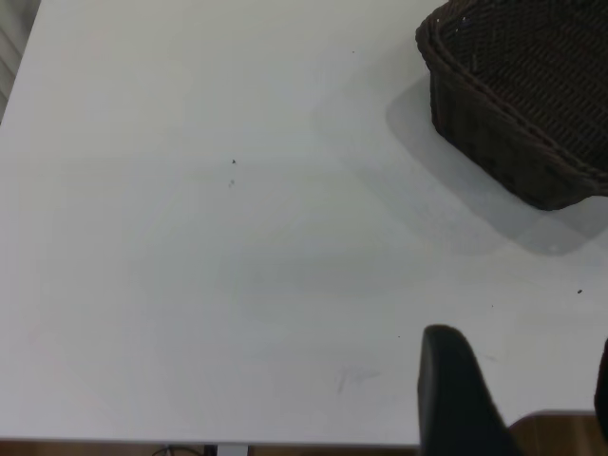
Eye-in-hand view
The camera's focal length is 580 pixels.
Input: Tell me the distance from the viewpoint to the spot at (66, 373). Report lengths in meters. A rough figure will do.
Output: Roughly 0.43 meters
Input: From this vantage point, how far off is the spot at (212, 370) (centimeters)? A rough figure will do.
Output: Roughly 43 centimeters
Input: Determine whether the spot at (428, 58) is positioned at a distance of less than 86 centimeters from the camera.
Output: Yes
